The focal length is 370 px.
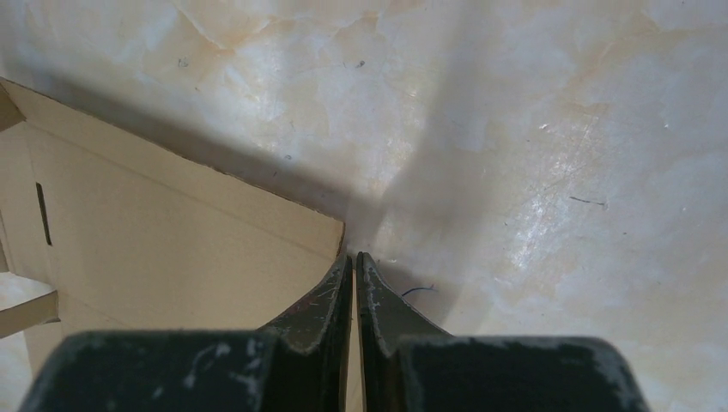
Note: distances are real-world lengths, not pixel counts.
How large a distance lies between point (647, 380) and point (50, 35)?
0.334m

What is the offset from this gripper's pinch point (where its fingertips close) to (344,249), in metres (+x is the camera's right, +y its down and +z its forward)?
(-0.006, 0.000, 0.037)

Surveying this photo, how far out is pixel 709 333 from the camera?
5.94 inches

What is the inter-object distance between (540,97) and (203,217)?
0.558 ft

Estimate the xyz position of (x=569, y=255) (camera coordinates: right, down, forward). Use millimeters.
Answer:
(86, 20, 155)

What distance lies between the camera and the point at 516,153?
145mm

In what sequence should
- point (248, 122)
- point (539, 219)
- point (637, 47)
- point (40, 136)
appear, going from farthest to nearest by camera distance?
point (40, 136) > point (248, 122) > point (539, 219) > point (637, 47)

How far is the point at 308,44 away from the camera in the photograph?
0.152m

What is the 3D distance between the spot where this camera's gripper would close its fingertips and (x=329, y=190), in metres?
0.042

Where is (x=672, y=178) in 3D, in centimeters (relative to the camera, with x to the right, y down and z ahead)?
(11.2, -1.1, 13.3)

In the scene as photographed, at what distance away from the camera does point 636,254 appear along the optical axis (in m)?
0.147

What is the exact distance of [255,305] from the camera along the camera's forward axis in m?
0.215

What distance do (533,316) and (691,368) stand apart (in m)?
0.067

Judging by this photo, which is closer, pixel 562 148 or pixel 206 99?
pixel 562 148

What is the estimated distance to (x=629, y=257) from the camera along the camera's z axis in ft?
0.486

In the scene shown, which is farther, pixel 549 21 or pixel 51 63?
pixel 51 63

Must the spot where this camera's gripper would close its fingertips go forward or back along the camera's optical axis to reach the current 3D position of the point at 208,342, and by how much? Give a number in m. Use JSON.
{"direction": "back", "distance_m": 0.116}

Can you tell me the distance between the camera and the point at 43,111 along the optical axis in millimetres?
197

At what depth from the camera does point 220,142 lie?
0.599 ft

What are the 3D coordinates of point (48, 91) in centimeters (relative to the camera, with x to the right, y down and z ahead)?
(-17.4, -6.5, 20.2)

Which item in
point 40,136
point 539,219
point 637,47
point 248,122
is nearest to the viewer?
point 637,47

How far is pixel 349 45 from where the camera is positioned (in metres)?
0.148

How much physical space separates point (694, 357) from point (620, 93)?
119 mm

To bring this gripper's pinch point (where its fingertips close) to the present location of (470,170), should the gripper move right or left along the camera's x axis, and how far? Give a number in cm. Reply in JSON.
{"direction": "right", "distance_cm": 4.8}

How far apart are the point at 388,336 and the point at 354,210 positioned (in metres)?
0.108

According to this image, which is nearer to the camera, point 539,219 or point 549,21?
point 549,21
